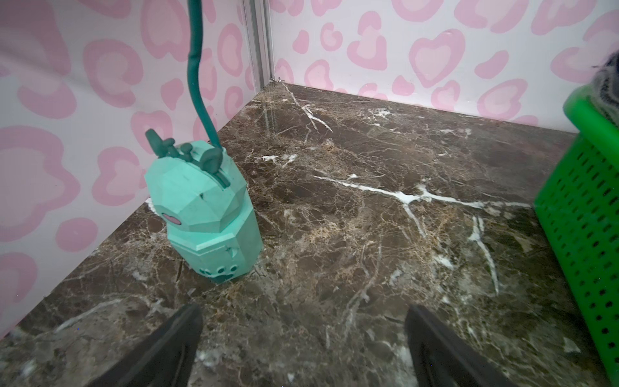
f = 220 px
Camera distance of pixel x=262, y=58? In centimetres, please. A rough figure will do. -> 42 centimetres.
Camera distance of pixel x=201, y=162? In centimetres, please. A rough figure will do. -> 12 centimetres.
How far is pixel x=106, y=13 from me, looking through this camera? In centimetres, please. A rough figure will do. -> 22 centimetres.
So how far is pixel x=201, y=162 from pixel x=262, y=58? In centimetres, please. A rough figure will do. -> 38 centimetres.
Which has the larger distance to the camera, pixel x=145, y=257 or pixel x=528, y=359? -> Pixel x=145, y=257.
